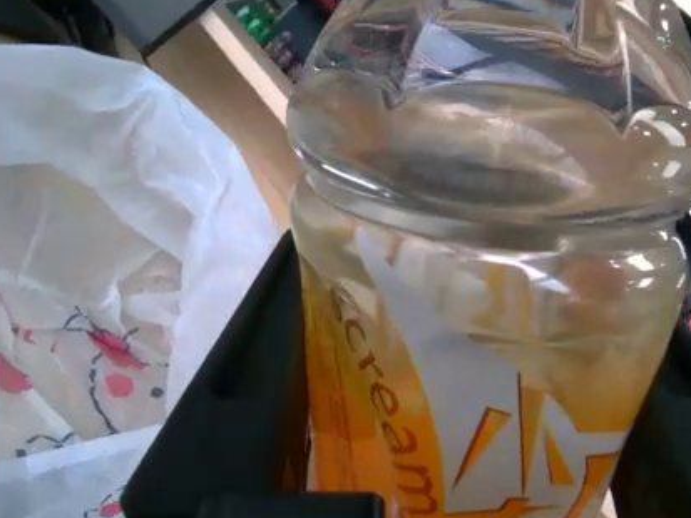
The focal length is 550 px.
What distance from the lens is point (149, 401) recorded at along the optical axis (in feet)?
1.211

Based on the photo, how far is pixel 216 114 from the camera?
68.7 centimetres

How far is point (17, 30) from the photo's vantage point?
0.633m

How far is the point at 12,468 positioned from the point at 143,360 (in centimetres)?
13.6

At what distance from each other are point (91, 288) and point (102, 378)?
0.079m

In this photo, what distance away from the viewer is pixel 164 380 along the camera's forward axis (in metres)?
0.392

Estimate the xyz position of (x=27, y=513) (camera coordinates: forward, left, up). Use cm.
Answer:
(24.8, 13.4, -10.8)

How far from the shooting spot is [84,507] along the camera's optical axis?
0.871 ft

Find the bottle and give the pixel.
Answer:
[492,291]

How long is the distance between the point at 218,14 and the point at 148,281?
1.020 feet

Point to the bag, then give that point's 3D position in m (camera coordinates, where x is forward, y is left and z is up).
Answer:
[24,291], at (0.371, 0.202, -0.021)

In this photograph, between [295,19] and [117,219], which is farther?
[295,19]

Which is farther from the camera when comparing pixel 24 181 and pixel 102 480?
pixel 24 181

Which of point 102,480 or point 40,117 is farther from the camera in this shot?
point 40,117

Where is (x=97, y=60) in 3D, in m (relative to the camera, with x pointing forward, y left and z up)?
(0.388, 0.165, 0.134)

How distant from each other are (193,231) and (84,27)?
0.486 meters

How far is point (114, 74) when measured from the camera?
0.398 m

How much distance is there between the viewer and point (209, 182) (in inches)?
16.03

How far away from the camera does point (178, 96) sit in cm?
41.3
